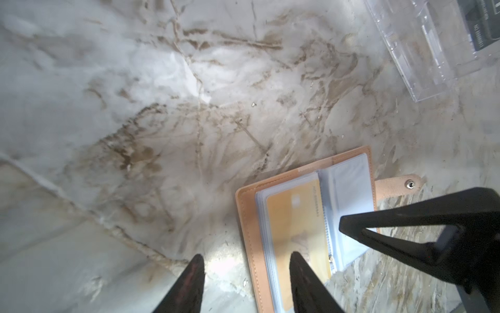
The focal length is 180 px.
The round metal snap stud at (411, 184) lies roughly 20.7 centimetres from the fingertips.
